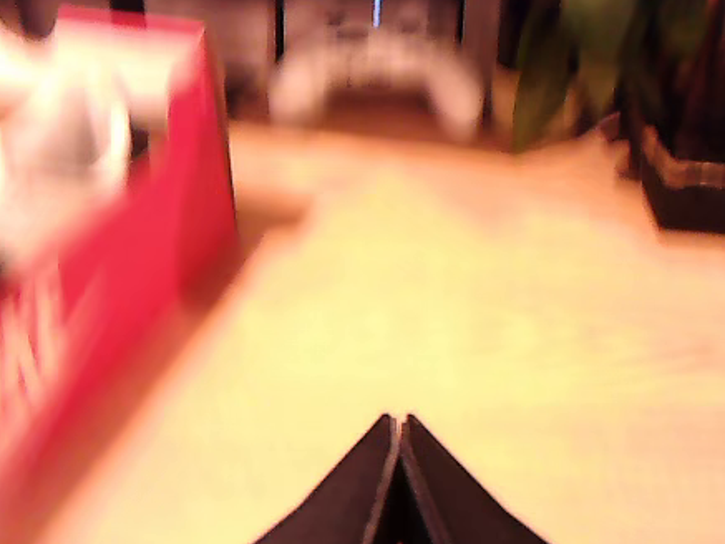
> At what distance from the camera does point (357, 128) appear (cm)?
~55.5 cm.
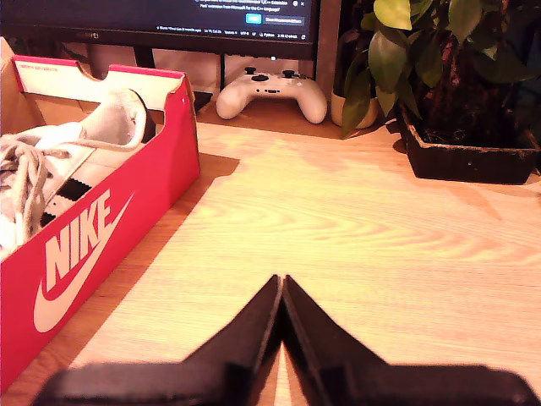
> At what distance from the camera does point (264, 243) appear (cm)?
~33.2 cm.
